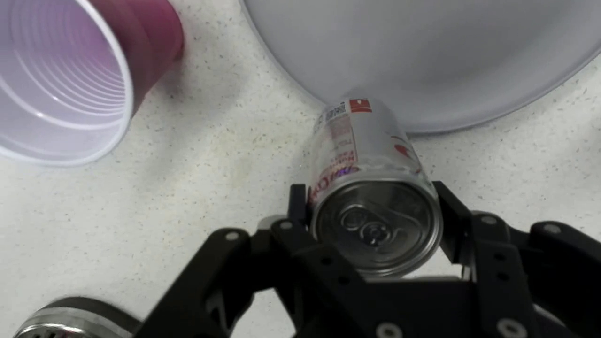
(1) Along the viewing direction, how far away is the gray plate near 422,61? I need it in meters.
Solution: 0.248 meters.
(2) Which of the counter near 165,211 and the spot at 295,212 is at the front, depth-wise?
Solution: The spot at 295,212.
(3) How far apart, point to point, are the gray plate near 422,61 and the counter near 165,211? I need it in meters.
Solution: 0.263 meters.
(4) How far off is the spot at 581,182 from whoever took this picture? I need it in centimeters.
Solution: 29.8 centimeters.
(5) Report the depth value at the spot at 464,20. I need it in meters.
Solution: 0.233 meters.
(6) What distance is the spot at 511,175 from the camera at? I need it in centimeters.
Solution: 29.7 centimeters.
